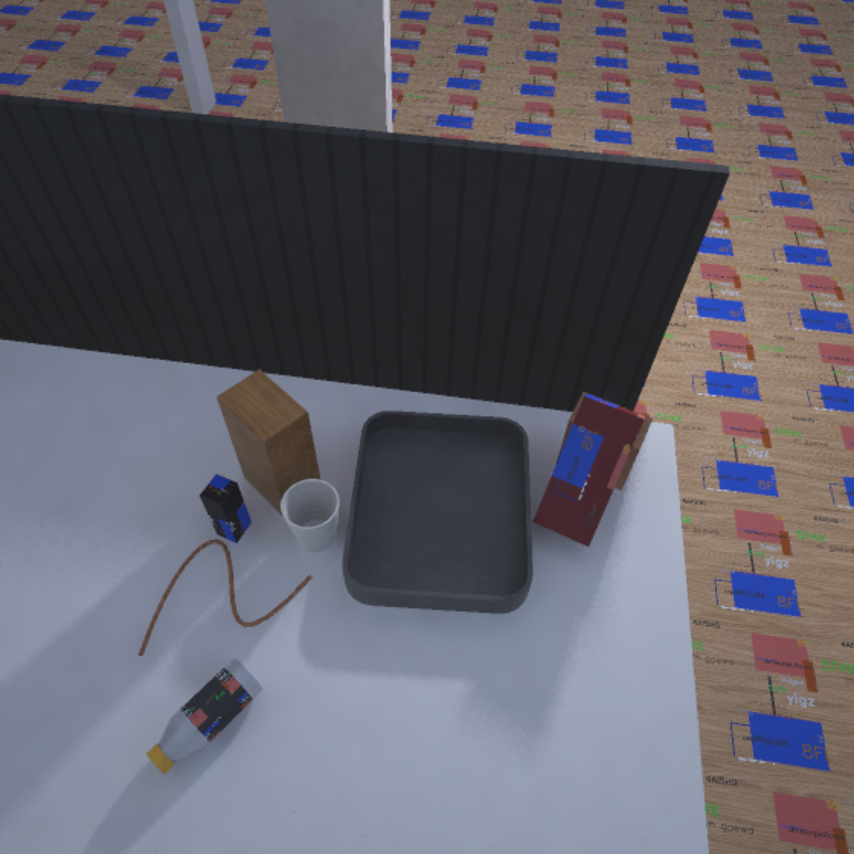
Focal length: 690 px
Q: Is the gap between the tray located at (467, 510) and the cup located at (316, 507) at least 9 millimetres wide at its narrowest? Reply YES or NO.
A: YES.
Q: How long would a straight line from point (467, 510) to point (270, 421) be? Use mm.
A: 303
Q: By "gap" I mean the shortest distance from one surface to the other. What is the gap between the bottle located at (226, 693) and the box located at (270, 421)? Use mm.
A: 203
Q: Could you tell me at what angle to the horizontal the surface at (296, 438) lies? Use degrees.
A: 90
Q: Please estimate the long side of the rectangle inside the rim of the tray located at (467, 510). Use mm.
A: 273
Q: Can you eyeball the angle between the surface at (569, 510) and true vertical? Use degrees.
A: 43
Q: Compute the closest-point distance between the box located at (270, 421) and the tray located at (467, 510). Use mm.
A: 47
